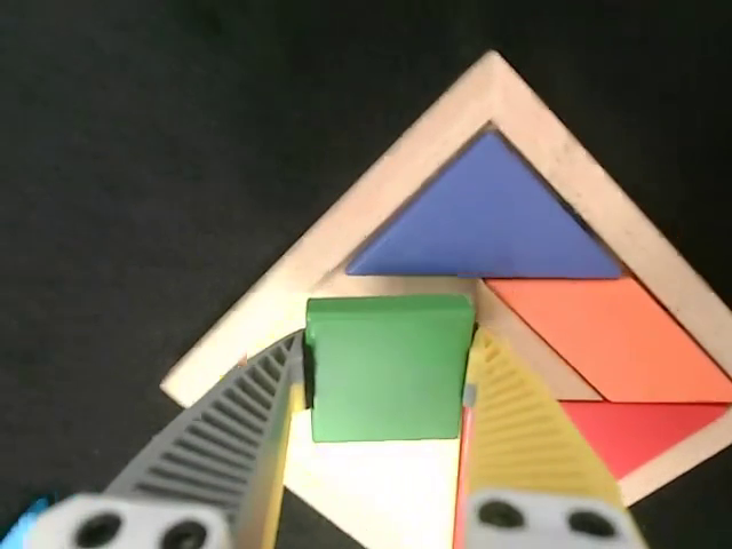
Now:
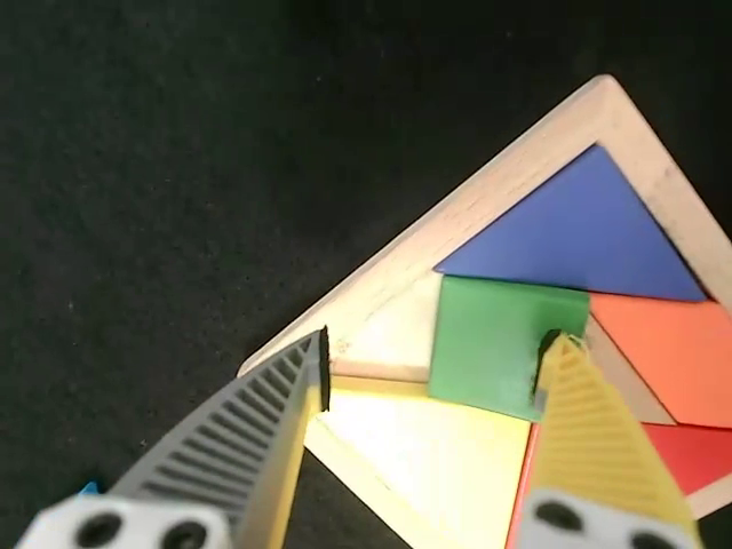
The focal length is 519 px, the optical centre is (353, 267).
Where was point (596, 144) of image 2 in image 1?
[490, 123]
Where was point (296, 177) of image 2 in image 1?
[199, 180]
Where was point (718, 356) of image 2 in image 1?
[643, 330]
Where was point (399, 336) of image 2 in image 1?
hidden
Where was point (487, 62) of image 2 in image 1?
[373, 48]
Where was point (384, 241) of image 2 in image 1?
[296, 238]
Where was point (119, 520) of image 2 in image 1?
on the gripper
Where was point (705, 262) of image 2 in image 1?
[617, 236]
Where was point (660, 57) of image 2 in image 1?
[549, 28]
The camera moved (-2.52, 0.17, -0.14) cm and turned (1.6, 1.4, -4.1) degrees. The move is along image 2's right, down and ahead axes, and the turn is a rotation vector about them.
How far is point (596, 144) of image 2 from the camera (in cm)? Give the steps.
Match in image 1: (490, 123)
Lens distortion: small
Without the rotation = (490, 123) rotated by (-1.6, -1.4, 4.1) degrees = (485, 149)
Disparity in x = 485 − 596 = -111 px
Pixels from centre = 485 − 353 = 132 px
Depth = (focal length × move right − pixels from centre × move ahead) ÷ disparity = (519 × (-2.52) − 132 × (-0.14)) ÷ (-111) = (-1307.88 − (-18.48)) ÷ (-111) = -1289.4 ÷ (-111) = 11.6 cm
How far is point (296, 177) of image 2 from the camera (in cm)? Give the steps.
Match in image 1: (199, 180)
Lens distortion: small
Without the rotation = (199, 180) rotated by (-1.6, -1.4, 4.1) degrees = (192, 183)
Disparity in x = 192 − 296 = -104 px
Pixels from centre = 192 − 353 = -161 px
Depth = (focal length × move right − pixels from centre × move ahead) ÷ disparity = (519 × (-2.52) − (-161) × (-0.14)) ÷ (-104) = (-1307.88 − 22.54) ÷ (-104) = -1330.42 ÷ (-104) = 12.8 cm
